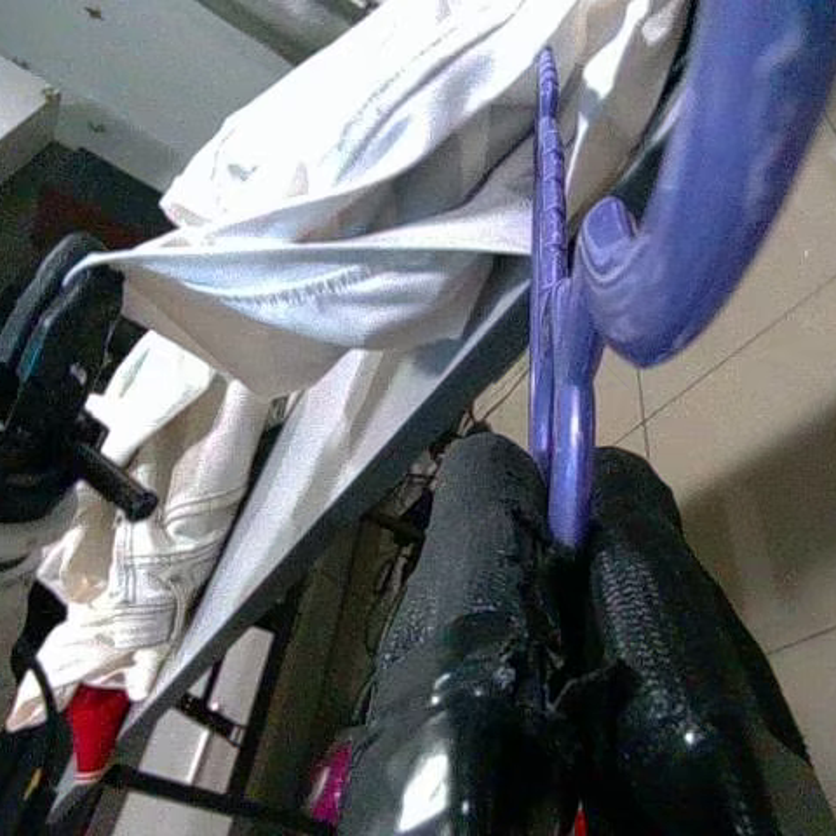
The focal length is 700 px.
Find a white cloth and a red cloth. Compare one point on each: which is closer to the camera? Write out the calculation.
White cloth: at (345, 213), depth ≈ 25.2 cm
Red cloth: at (94, 714), depth ≈ 69.2 cm
Comparison: 25.2 < 69.2
Answer: white cloth
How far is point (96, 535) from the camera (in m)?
0.654
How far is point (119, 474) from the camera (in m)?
0.295
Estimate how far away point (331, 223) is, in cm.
25.2
